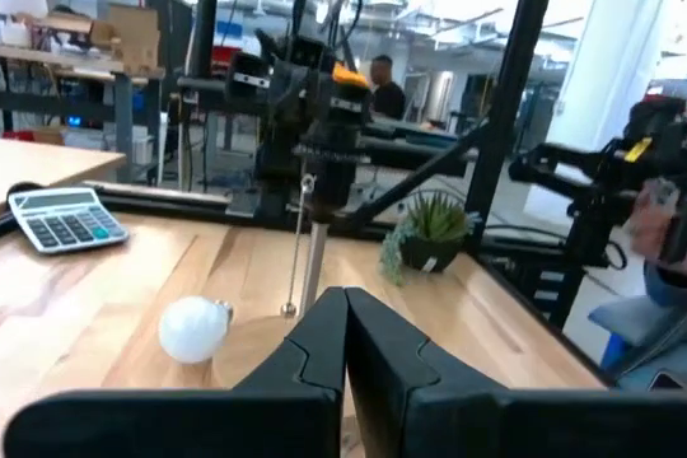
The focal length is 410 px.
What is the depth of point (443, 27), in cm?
348.5
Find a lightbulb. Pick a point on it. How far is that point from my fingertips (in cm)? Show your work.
Where the fingertips would meet: pixel (345, 304), depth ~ 11.0 cm
Lightbulb: pixel (195, 319), depth ~ 35.2 cm
Forward = object depth - fingertip depth = 35.2 - 11.0 = 24.2 cm
Right of the fingertips ~ -10.6 cm
Down from the fingertips ~ 5.6 cm
Total distance = sqrt(forward**2 + right**2 + down**2) = sqrt(24.2**2 + (-10.6)**2 + 5.6**2) = 27.0 cm
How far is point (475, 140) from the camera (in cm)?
70.8
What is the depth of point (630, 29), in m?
3.069
